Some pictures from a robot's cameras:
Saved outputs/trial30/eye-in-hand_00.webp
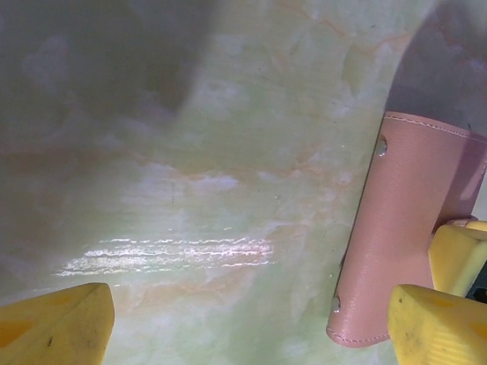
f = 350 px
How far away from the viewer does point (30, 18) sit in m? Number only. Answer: 0.090
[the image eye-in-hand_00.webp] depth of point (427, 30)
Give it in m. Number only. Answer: 0.154
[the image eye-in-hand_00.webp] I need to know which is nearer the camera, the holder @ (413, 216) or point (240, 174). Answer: point (240, 174)
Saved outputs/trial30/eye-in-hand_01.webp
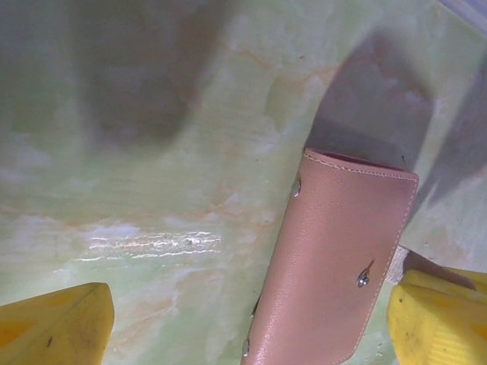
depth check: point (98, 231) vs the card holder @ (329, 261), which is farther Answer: card holder @ (329, 261)
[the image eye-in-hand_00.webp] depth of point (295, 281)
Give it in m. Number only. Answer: 0.158
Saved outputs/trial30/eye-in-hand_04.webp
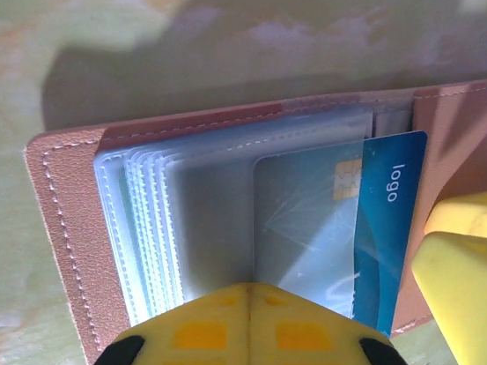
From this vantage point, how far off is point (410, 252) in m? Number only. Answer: 0.126
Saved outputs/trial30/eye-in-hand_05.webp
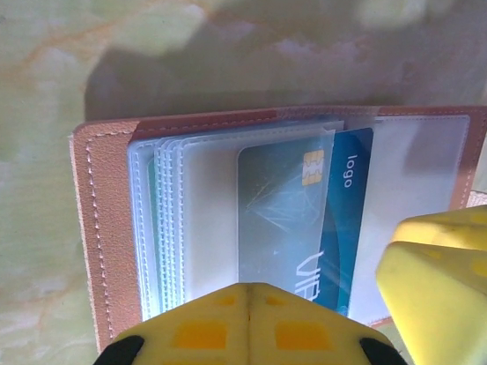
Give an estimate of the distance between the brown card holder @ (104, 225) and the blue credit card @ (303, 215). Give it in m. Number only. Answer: 0.059
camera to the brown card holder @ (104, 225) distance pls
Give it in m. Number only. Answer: 0.090
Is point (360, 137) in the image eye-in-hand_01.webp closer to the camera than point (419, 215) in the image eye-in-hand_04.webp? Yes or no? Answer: no
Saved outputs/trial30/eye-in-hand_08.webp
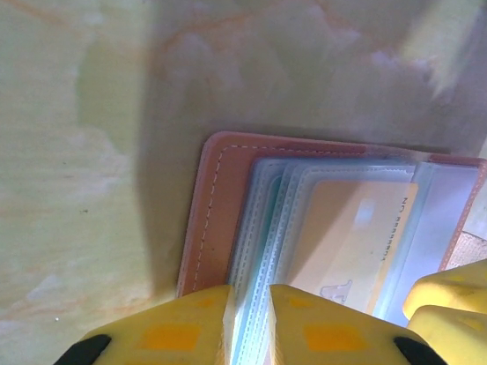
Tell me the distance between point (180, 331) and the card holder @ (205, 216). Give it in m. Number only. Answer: 0.027
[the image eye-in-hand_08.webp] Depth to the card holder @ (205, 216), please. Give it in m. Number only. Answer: 0.084
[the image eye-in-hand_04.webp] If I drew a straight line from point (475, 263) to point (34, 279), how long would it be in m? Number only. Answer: 0.109
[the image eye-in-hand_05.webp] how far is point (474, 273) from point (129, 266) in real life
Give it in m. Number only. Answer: 0.088
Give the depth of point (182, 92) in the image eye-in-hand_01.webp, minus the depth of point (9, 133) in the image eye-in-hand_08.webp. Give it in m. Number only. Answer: 0.053
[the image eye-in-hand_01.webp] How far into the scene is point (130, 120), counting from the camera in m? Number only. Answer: 0.103
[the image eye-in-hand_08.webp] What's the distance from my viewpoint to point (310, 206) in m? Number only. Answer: 0.095
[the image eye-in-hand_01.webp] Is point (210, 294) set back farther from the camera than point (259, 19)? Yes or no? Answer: yes
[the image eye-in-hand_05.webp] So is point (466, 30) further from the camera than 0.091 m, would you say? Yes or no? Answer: yes
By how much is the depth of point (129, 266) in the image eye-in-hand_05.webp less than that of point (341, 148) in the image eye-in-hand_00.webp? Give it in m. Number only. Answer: 0.053
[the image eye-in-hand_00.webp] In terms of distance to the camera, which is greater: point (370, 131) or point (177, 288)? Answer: point (370, 131)
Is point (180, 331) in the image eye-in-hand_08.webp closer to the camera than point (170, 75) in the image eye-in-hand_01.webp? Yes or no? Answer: yes
